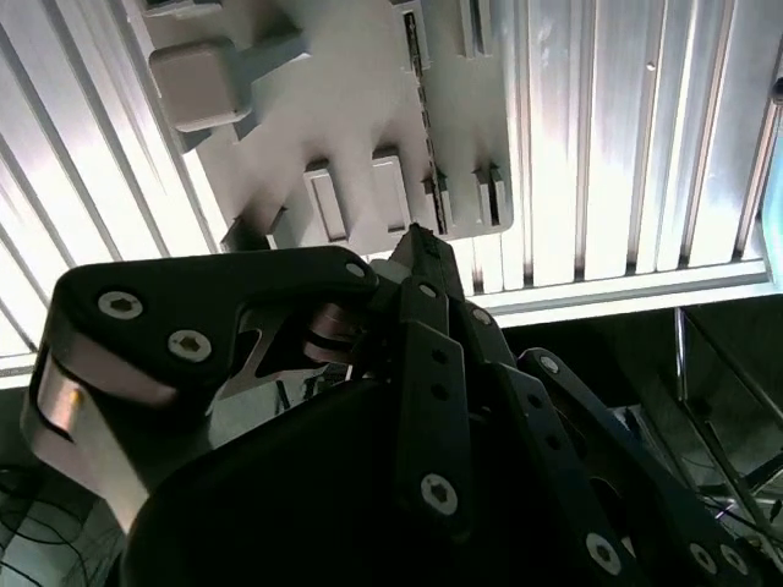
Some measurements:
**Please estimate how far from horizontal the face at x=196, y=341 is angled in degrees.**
89

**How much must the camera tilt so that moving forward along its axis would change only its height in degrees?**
33

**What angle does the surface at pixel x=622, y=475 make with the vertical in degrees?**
6

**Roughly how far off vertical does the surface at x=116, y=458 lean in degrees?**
46

